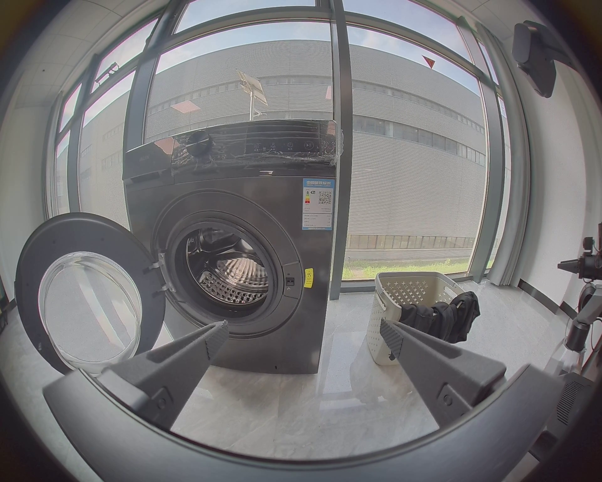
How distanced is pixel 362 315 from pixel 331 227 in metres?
0.768

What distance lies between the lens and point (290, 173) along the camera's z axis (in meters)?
0.314

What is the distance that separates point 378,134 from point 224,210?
3.287ft

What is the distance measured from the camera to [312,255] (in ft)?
1.227

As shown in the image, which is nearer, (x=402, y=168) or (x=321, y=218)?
(x=321, y=218)

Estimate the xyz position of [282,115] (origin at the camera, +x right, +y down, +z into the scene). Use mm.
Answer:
(-107, -743, 811)

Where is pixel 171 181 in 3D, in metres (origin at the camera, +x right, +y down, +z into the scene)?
(-0.308, -0.141, 0.311)

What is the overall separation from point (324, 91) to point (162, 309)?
1305 millimetres

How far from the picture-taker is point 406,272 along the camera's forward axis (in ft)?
2.181

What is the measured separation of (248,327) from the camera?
0.453 metres

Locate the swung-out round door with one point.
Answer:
(87,295)

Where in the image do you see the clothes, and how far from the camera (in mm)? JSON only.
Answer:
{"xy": [443, 317], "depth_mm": 400}

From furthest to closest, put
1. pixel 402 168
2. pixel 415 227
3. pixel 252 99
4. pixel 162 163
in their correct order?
pixel 415 227
pixel 402 168
pixel 252 99
pixel 162 163

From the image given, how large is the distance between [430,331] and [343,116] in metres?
1.019

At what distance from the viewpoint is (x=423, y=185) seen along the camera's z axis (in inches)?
36.97

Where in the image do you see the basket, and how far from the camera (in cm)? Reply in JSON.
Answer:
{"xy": [407, 295], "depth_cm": 69.2}

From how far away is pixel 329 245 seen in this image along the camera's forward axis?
1.205ft

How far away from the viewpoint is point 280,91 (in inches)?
30.01

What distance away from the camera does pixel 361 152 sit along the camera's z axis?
2.893ft

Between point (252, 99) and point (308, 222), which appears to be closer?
point (308, 222)
